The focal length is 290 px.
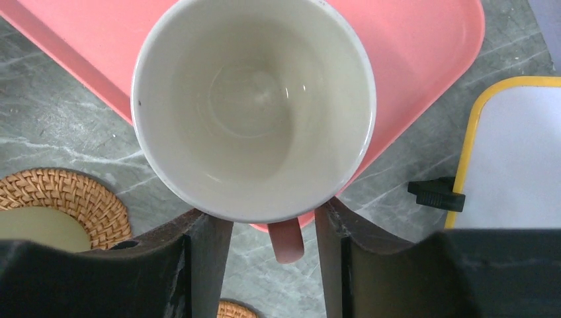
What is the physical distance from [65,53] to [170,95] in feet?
0.369

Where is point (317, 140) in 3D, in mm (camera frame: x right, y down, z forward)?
(13, -7, 120)

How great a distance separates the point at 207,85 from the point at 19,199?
0.502ft

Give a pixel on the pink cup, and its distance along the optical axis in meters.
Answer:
[255,109], 0.157 meters

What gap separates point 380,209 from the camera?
23.6 cm

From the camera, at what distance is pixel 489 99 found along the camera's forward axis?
18.9cm

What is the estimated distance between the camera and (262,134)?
0.155 m

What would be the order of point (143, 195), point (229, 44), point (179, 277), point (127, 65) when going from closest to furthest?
point (179, 277), point (229, 44), point (127, 65), point (143, 195)

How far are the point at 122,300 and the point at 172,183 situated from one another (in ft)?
0.145

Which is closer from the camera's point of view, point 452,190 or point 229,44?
point 229,44

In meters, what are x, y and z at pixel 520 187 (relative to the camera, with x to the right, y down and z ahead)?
(0.152, 0.019, 0.184)

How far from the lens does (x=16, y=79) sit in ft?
0.563

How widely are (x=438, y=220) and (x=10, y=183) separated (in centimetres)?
31.9

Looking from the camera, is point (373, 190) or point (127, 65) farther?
point (373, 190)

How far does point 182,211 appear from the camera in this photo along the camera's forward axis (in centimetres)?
20.9

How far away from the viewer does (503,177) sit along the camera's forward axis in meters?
0.190

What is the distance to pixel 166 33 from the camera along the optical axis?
91 millimetres

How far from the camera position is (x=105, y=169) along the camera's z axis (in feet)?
0.633
